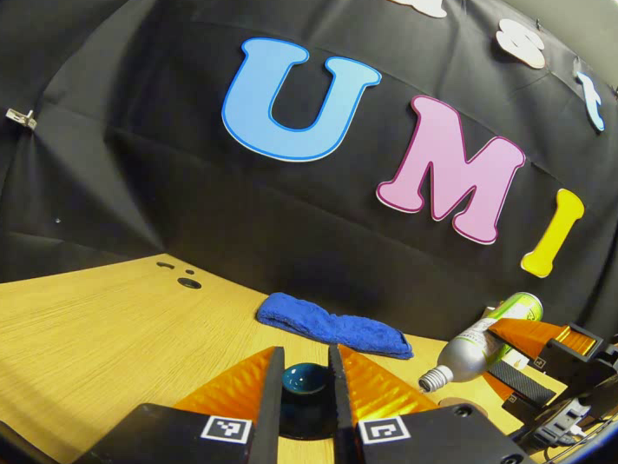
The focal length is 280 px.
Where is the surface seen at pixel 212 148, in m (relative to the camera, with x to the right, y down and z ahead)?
(-0.237, -0.229, 0.628)

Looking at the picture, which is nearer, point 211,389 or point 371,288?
point 211,389

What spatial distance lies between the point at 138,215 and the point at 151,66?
48.1 centimetres

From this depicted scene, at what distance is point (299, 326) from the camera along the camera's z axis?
0.541 m

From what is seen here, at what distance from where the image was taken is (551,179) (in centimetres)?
61.5

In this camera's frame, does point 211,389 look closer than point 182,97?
Yes

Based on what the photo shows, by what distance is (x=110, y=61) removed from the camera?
1.552 ft

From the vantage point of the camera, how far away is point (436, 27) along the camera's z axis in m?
0.555

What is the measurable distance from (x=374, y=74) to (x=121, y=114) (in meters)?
0.680

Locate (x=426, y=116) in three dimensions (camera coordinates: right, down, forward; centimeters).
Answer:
(29.4, -32.6, 60.6)

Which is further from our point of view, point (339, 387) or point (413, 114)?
point (413, 114)

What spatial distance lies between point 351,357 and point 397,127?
635 mm

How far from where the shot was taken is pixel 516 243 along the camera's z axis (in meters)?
0.656

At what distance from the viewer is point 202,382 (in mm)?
266

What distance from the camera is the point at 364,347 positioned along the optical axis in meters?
0.532

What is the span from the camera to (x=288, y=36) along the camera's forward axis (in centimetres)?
57.1

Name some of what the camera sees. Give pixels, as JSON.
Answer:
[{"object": "water bottle", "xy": [477, 342]}]

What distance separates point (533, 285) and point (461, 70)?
0.786m
